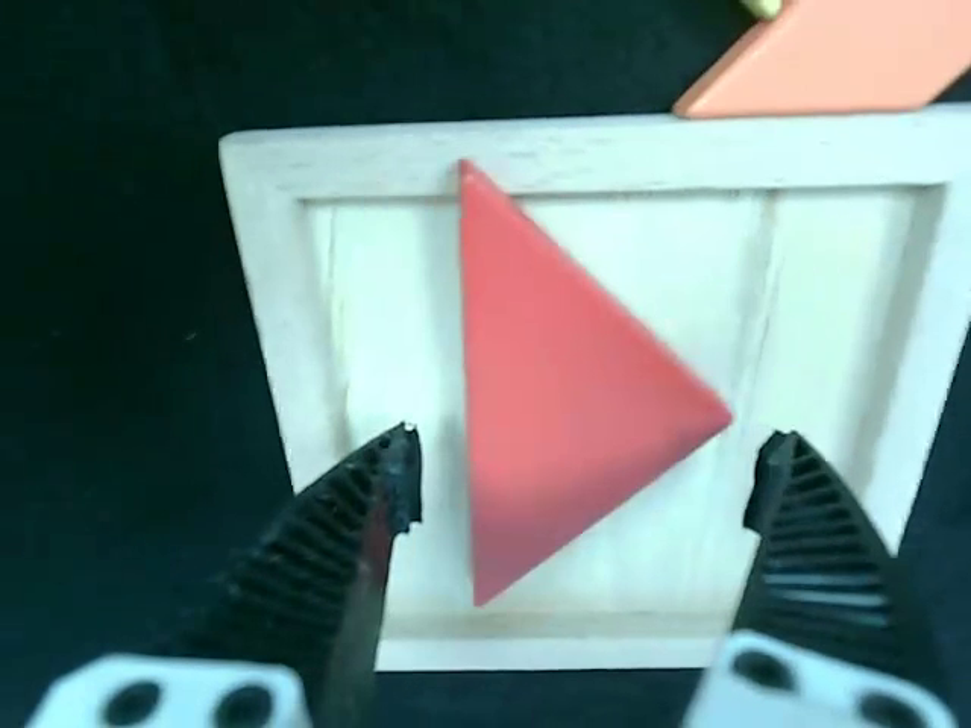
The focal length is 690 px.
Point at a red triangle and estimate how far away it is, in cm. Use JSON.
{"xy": [584, 408], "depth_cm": 12.6}
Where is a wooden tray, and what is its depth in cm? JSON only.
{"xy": [794, 251], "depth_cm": 12.6}
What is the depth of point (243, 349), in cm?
13.2
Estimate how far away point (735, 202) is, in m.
0.121
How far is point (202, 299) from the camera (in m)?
0.128
